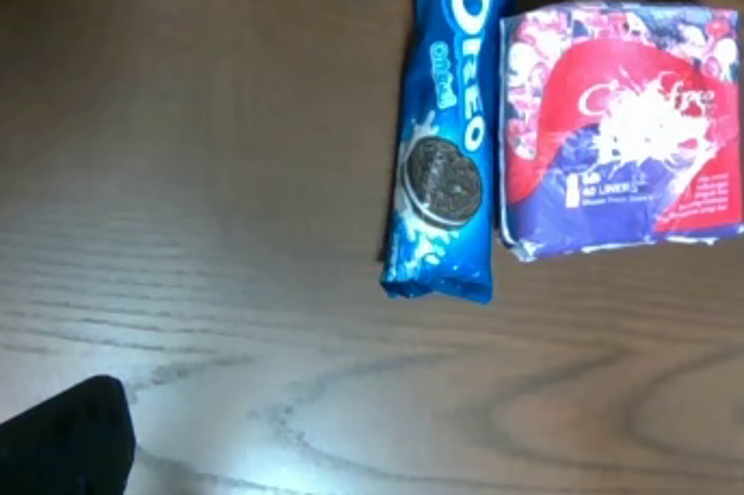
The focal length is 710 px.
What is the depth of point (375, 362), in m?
0.372
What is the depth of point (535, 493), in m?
0.413
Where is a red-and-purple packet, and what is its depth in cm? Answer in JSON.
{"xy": [619, 70], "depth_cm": 33.7}
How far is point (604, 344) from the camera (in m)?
0.418
